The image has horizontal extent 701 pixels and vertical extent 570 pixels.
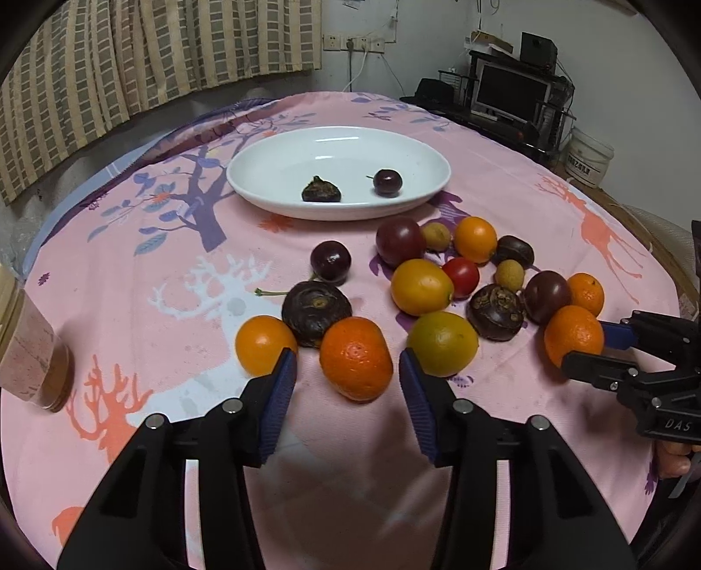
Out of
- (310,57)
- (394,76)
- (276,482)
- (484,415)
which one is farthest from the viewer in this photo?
(394,76)

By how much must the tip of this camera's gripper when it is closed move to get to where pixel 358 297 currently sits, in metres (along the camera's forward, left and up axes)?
(0.056, -0.008, 0.029)

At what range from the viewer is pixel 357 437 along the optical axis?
0.408 ft

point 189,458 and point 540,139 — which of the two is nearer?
point 189,458

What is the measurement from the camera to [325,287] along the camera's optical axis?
0.17 meters

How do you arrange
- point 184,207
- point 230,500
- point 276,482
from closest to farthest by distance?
point 230,500 < point 276,482 < point 184,207

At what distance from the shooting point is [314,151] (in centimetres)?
34.2

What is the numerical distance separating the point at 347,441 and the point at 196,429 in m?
0.08

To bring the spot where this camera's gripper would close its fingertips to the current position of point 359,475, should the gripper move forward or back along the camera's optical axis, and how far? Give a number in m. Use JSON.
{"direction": "back", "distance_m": 0.020}

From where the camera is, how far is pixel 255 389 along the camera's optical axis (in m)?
0.09

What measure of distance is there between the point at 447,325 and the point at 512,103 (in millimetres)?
1579

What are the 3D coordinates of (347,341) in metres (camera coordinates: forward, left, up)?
(0.122, 0.000, -0.024)

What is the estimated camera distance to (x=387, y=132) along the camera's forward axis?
1.153 feet

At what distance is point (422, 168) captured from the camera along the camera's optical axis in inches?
12.20

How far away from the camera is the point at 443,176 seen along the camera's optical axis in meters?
0.26

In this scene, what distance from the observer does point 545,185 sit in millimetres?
325

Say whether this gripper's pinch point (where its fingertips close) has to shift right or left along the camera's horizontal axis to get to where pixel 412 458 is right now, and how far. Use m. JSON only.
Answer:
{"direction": "right", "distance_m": 0.034}

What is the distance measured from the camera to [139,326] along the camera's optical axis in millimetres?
161

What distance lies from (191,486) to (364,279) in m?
0.18

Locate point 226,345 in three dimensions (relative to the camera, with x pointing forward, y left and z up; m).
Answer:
(0.158, 0.077, -0.036)

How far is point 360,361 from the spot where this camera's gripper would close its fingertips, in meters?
0.01

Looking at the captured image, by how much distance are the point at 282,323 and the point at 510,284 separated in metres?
0.17

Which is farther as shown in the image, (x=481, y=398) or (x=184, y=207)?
(x=184, y=207)

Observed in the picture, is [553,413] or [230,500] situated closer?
[230,500]

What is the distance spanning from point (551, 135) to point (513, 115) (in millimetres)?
248

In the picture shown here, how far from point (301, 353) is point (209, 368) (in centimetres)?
6.0

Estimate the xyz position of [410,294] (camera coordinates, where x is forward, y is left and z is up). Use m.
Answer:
(0.159, -0.038, -0.003)
